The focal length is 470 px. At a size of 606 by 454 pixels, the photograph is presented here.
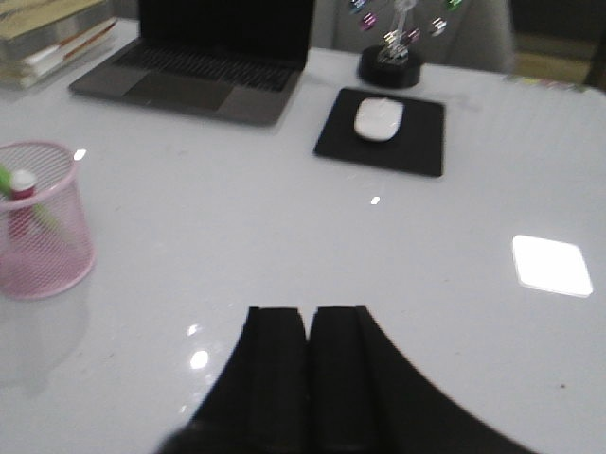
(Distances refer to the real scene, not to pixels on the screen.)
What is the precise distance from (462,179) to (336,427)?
0.531 metres

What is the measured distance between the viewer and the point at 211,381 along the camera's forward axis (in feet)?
1.116

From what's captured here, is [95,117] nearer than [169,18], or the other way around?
[95,117]

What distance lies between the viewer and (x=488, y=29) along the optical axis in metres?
0.857

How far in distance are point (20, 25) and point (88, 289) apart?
479mm

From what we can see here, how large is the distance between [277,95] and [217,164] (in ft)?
0.611

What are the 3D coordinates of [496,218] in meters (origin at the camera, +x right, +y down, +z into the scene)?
(0.215, 0.002, 0.512)

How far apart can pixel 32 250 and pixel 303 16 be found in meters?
0.558

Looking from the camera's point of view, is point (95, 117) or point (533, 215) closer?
point (533, 215)

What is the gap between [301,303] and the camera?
40.2 centimetres

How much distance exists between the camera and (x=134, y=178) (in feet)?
1.728

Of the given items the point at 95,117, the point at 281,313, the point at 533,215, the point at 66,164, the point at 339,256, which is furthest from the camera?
the point at 95,117

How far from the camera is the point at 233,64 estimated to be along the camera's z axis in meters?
0.758

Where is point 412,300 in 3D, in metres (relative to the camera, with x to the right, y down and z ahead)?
(0.099, 0.074, 0.413)

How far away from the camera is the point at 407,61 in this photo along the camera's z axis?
0.757m

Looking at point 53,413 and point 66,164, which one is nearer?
point 53,413

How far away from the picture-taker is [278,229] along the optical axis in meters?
0.475

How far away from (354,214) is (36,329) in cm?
31.0

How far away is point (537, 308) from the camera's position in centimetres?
41.3

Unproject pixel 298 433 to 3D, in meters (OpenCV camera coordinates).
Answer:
(0.000, 0.034, 0.074)

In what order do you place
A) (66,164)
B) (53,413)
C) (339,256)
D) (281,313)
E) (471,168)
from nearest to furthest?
(281,313)
(53,413)
(66,164)
(339,256)
(471,168)

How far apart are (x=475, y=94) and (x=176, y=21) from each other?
51.0cm

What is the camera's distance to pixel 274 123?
0.632 meters
